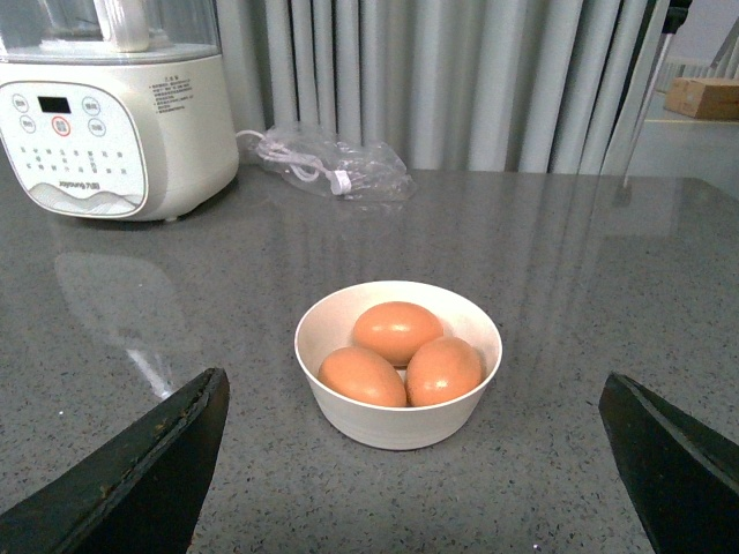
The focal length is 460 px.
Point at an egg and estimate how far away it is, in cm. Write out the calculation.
Location: (445, 369)
Opposite edges: (406, 382), (479, 357)
Size in pixels = √((479 − 406)² + (382 − 357)²) = 77 px
Physical size ≈ 4.4 cm
Depth = focal length × physical size ÷ size in pixels = 460 × 4.4 ÷ 77 = 26.3 cm
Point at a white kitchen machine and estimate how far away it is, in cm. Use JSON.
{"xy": [117, 126], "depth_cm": 42.6}
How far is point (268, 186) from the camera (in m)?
0.640
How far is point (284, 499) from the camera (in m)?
0.224
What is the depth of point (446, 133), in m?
0.701
